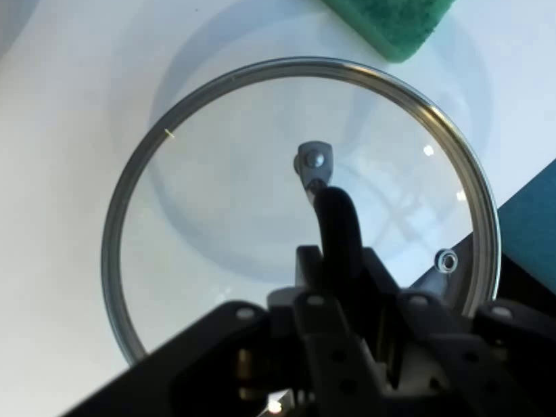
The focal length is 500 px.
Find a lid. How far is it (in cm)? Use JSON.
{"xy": [212, 219], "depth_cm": 25.0}
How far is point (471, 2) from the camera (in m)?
0.251
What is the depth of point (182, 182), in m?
0.241
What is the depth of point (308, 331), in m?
0.110
